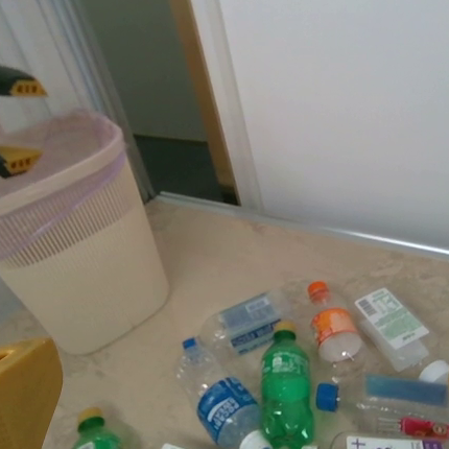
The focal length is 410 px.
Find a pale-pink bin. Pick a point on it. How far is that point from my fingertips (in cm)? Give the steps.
Where the fingertips would meet: at (254, 358), depth ≈ 9.4 cm
Pale-pink bin: at (67, 245), depth ≈ 53.5 cm
Forward = object depth − fingertip depth = 53.5 − 9.4 = 44.1 cm
Right of the fingertips ≈ -24.1 cm
Down from the fingertips ≈ 1.2 cm
Total distance = √(forward² + right² + down²) = √(44.1² + (-24.1)² + 1.2²) = 50.3 cm
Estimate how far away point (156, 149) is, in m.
3.305
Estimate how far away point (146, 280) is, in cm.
65.9
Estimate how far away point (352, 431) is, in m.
0.467
